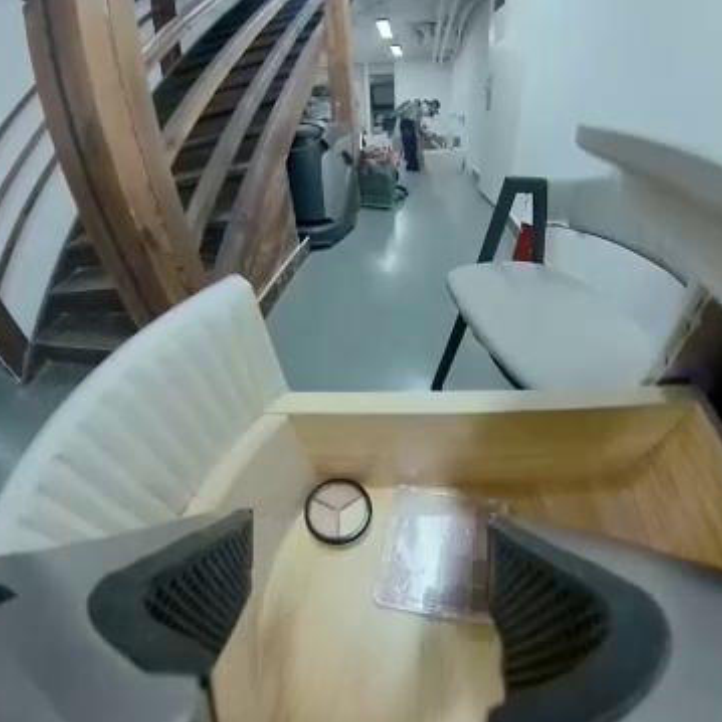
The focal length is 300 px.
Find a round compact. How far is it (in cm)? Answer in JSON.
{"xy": [338, 513], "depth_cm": 20.7}
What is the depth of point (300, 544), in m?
0.201
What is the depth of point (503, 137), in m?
1.979
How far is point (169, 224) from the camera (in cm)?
54.4
